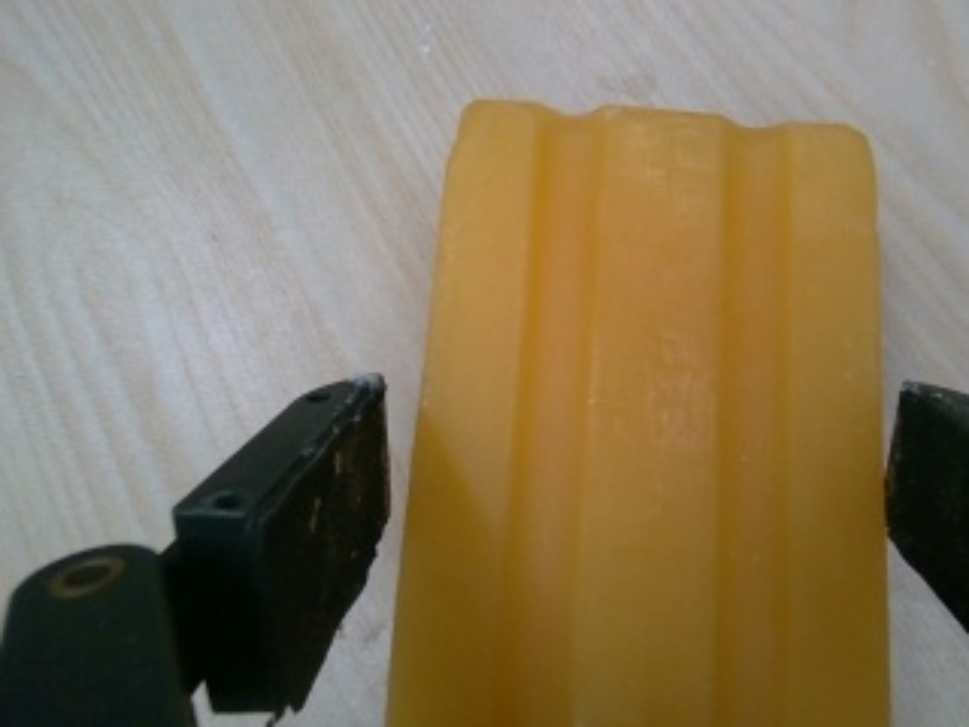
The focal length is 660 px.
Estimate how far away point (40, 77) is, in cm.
14.1
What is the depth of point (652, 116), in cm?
11.2
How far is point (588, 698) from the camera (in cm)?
9.5
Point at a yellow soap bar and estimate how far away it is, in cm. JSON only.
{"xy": [649, 410], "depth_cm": 10.2}
